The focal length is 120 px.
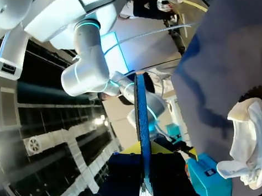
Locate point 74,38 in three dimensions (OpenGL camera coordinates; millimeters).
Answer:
(-248, 249, -411)

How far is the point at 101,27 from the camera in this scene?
490 millimetres

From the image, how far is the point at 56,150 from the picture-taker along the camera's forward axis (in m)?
3.369

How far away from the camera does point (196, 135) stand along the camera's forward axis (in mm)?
724

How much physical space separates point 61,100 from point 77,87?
4.933 meters

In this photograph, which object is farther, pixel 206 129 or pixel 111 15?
pixel 206 129

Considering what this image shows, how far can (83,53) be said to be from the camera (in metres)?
0.380

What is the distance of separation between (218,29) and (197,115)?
527mm

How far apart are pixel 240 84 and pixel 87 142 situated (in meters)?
5.985

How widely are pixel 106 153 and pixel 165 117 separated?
5256 millimetres

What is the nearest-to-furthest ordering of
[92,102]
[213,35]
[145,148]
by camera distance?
1. [145,148]
2. [213,35]
3. [92,102]

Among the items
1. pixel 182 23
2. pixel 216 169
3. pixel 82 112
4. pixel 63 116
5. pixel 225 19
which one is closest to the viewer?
pixel 225 19

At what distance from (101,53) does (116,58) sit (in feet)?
4.921

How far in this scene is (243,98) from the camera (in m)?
0.157

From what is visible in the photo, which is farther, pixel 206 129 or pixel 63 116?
pixel 63 116

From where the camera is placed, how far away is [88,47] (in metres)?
0.391

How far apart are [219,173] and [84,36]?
59.5 centimetres

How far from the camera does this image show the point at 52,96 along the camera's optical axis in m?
3.985

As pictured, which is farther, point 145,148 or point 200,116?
point 200,116

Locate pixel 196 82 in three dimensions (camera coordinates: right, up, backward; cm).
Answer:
(32.4, 7.8, -51.4)

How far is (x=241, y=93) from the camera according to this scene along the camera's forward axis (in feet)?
0.704

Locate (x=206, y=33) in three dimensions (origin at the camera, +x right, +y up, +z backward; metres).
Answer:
(0.247, 0.220, -0.290)

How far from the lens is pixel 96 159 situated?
17.203 feet
